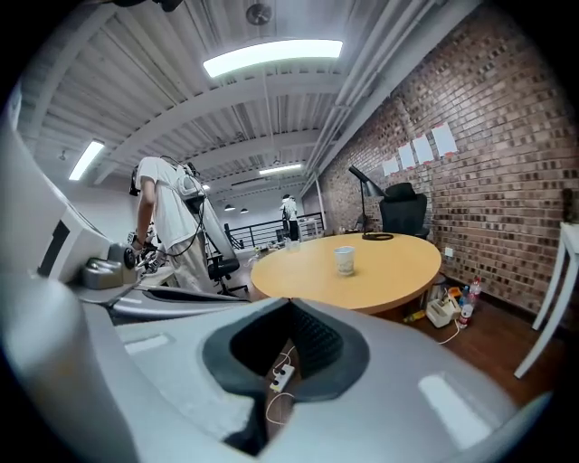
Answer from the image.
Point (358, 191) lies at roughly 2720 mm from the camera.
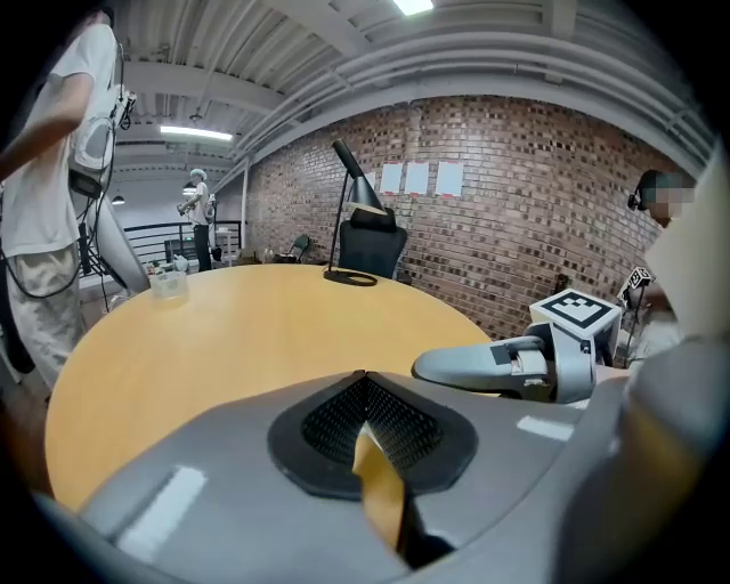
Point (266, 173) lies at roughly 2926 mm from the camera.
